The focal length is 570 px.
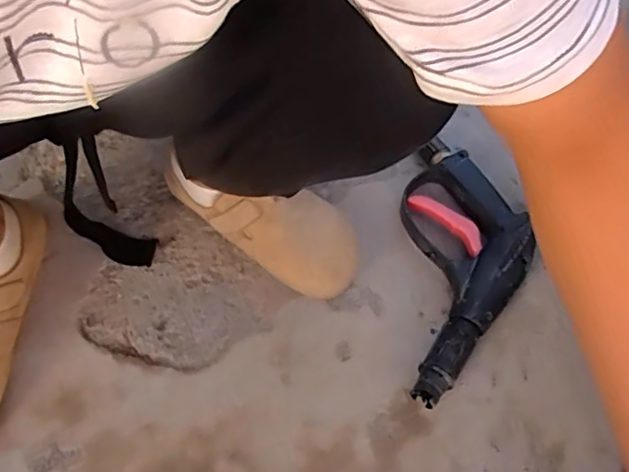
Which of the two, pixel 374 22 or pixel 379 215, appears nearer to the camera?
pixel 374 22

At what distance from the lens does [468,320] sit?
555 millimetres

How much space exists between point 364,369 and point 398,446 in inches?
2.97

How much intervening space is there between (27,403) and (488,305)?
44.8cm

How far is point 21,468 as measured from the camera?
1.593 feet

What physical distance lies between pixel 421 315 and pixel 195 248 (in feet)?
0.818

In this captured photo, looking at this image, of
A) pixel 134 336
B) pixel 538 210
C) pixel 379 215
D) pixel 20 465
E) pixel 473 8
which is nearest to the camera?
pixel 473 8

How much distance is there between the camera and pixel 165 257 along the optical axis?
23.71 inches

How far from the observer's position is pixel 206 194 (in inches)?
21.71

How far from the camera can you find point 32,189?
2.102 feet

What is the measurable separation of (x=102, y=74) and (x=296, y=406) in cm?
39.1

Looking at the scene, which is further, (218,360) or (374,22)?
(218,360)

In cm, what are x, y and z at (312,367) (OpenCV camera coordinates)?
(-0.2, 12.8, 55.0)

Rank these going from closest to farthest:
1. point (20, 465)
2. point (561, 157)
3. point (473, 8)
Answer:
point (473, 8) → point (561, 157) → point (20, 465)

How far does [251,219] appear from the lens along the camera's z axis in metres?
0.562

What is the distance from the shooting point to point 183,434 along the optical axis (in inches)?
20.16

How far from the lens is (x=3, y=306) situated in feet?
1.661

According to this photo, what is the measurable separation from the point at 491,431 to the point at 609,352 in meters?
0.228

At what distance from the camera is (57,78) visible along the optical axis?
0.720 ft

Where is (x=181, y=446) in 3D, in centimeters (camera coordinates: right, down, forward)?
(-12.1, 19.1, 50.7)

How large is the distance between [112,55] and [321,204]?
40.4 cm

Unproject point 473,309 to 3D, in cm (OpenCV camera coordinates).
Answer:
(15.3, 7.1, 55.7)

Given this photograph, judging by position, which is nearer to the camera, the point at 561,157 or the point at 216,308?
the point at 561,157
